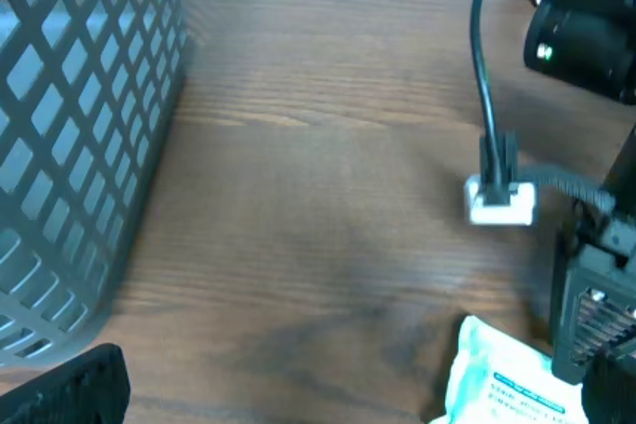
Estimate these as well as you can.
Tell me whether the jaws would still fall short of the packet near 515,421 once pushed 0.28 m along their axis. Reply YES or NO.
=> NO
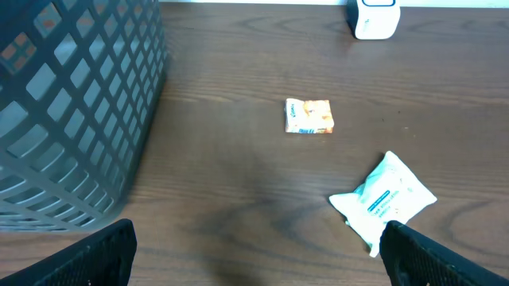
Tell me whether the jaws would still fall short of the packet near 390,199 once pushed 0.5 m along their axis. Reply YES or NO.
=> NO
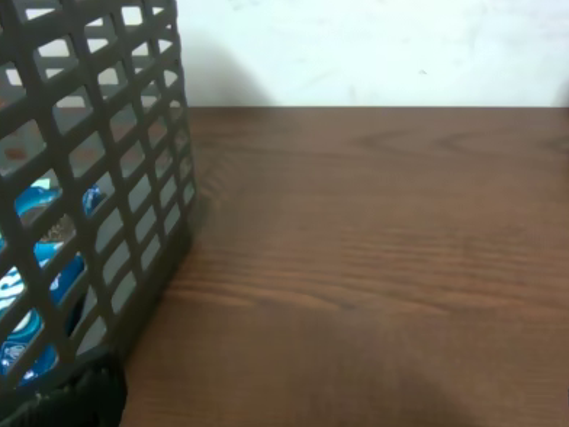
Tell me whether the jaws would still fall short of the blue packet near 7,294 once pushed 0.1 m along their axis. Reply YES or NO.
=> NO
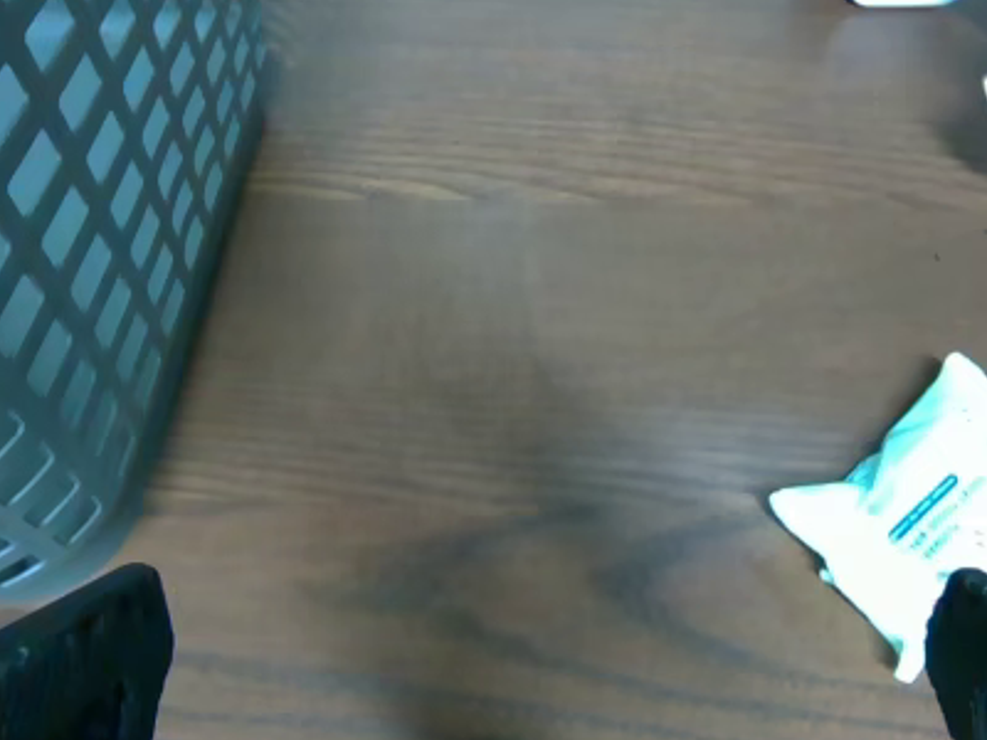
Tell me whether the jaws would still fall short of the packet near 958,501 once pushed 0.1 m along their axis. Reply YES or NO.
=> YES
